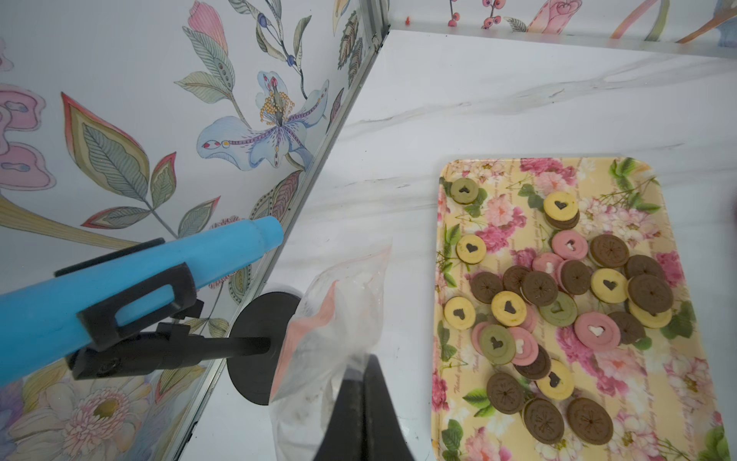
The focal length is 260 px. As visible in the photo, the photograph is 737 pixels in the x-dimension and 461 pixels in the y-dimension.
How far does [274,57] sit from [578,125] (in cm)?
38.6

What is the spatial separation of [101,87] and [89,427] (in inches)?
12.08

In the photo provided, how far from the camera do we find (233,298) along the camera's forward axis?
0.348 m

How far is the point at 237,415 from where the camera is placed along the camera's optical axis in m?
0.284

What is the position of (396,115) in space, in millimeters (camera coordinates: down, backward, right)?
(-146, -372, 45)

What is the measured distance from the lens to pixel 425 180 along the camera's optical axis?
327 millimetres

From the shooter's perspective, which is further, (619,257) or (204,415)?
(204,415)

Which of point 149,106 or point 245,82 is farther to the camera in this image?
point 245,82

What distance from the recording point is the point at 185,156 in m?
0.273

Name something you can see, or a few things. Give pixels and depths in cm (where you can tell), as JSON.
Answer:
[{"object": "blue tube", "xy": [137, 276], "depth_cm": 13.9}, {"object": "black stand", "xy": [259, 347], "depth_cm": 27.9}, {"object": "clear ziploc bag", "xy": [339, 304]}]

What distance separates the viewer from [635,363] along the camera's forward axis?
225 mm

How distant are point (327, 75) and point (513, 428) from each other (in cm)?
49.6

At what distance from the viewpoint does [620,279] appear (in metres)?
0.241

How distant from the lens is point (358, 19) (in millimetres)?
464

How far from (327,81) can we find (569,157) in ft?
1.207

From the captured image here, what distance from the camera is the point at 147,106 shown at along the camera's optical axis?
0.233 m

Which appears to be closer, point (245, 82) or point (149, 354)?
point (149, 354)

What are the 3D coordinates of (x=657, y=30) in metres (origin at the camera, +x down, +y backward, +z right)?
(-0.236, -0.336, 0.382)
